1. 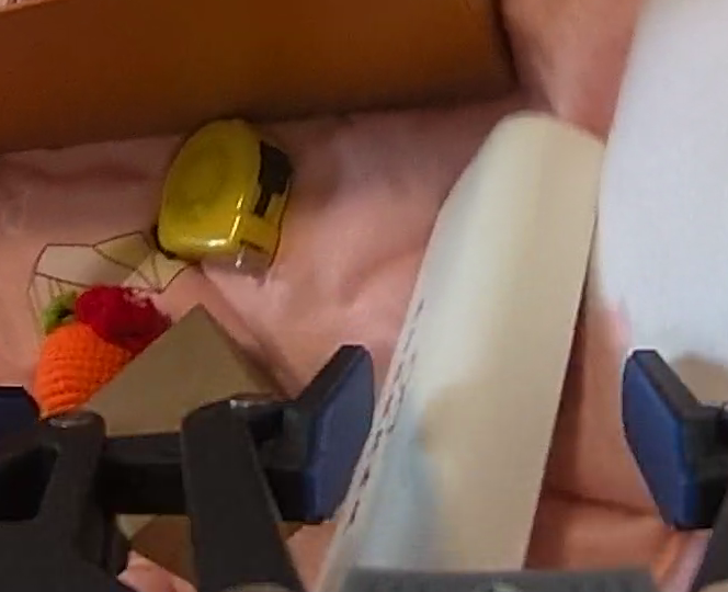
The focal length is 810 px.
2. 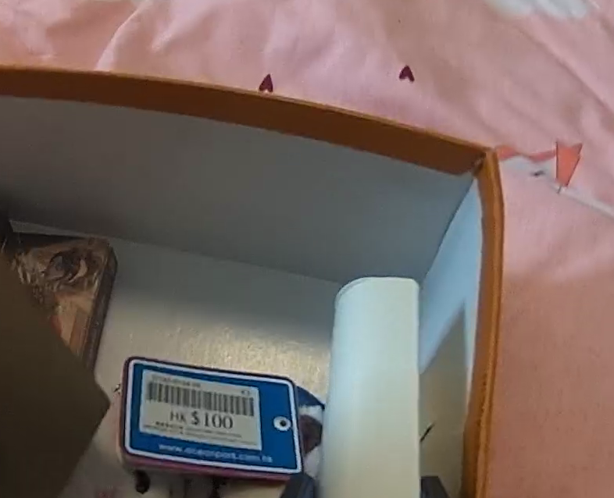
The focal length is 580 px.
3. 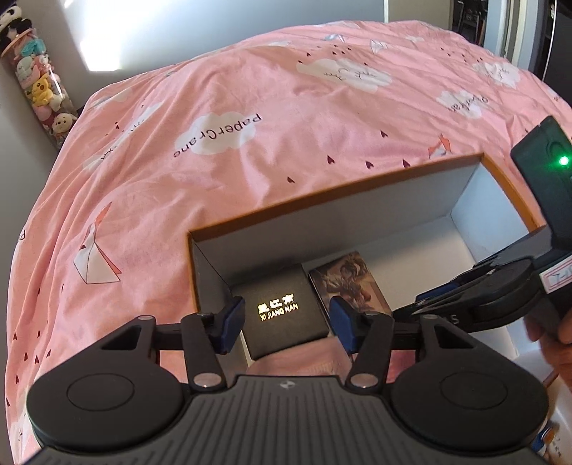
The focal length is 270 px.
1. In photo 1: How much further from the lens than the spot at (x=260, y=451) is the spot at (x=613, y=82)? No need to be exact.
0.10 meters
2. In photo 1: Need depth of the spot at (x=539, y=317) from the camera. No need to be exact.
0.17 meters
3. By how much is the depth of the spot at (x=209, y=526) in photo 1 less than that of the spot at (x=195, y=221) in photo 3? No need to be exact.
0.21 meters
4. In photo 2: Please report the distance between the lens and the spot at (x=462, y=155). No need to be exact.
0.20 meters
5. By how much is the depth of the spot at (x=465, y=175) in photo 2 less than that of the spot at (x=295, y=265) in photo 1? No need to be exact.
0.05 meters
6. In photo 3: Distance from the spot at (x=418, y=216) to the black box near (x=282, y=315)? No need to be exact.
0.18 meters
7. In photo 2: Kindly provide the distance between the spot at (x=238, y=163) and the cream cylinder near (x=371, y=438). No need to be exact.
0.13 meters
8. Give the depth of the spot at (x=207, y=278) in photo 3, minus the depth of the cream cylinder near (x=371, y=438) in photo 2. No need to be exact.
0.08 meters
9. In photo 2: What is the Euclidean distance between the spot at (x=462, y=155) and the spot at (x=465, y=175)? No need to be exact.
0.01 meters
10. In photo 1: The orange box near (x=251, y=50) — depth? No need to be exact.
0.22 meters
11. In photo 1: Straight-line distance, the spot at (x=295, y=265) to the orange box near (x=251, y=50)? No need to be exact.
0.07 meters
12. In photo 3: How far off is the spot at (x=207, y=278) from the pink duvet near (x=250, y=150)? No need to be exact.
0.26 meters
